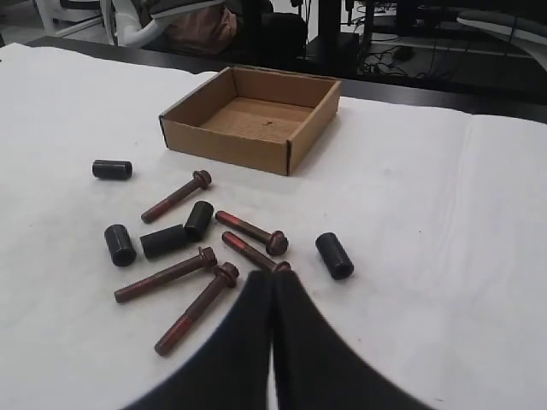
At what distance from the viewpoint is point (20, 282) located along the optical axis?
1.043ft

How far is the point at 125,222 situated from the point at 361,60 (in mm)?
2148

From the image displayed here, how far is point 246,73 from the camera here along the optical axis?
1.794ft

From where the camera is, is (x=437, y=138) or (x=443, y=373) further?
(x=437, y=138)

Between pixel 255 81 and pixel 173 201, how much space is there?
0.234 meters

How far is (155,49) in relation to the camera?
1606 millimetres

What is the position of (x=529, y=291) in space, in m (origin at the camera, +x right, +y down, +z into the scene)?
(0.175, 0.072, 0.290)

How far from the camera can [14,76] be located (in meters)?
0.666

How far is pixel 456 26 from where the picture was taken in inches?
103.84

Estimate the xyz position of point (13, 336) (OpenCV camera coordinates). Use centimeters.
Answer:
(-17.4, 10.0, 28.0)

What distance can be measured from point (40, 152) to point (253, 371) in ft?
1.579

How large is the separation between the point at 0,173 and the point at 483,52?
2.699m

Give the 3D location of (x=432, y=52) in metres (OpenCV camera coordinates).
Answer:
(0.979, -0.835, 2.626)

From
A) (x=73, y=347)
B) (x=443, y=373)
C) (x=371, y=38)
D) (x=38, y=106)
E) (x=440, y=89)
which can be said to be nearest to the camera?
(x=443, y=373)

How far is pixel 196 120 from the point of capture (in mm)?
496

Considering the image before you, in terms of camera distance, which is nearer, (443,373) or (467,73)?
(443,373)

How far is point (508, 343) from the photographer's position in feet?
0.849

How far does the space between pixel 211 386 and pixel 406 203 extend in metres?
0.334

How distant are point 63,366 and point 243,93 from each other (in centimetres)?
39.3

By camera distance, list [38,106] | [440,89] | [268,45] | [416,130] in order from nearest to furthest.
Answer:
[416,130] → [38,106] → [268,45] → [440,89]

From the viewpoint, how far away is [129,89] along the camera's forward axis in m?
0.607

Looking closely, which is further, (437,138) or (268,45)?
(268,45)

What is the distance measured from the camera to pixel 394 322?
27.4 cm
